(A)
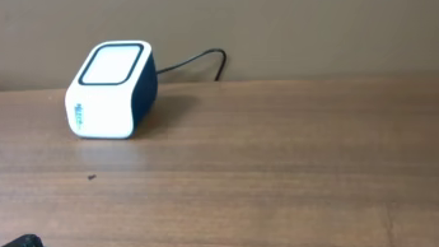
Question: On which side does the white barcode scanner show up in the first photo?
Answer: left

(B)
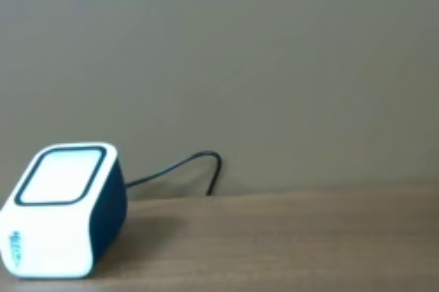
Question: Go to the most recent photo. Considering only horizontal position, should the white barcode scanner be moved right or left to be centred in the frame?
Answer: right

